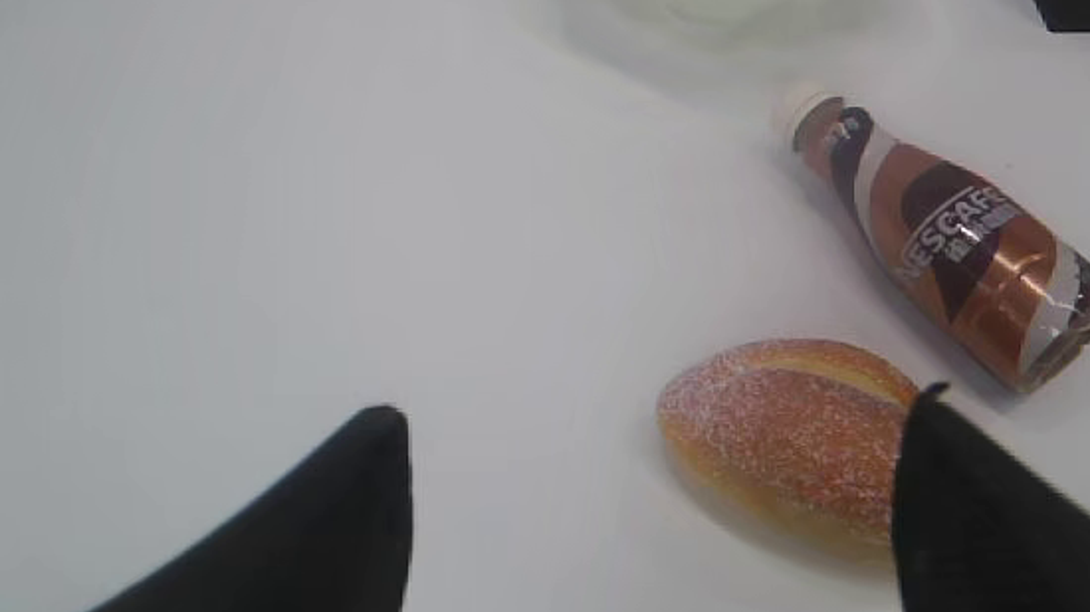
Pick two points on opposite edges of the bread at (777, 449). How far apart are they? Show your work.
True span ≈ 6.4 cm
Endpoints: (765, 525), (795, 340)
Span in the image = √((795 − 765)² + (525 − 340)²) = 187 px
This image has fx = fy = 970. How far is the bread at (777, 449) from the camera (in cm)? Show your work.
Depth = focal length × true span ÷ span in the image = 970 × 6.4 ÷ 187 = 33.2 cm
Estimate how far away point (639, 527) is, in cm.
35.1
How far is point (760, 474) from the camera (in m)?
0.319
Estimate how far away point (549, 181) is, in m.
0.451
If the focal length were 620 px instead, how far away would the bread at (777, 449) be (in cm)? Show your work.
Depth = focal length × true span ÷ span in the image = 620 × 6.4 ÷ 187 = 21.2 cm
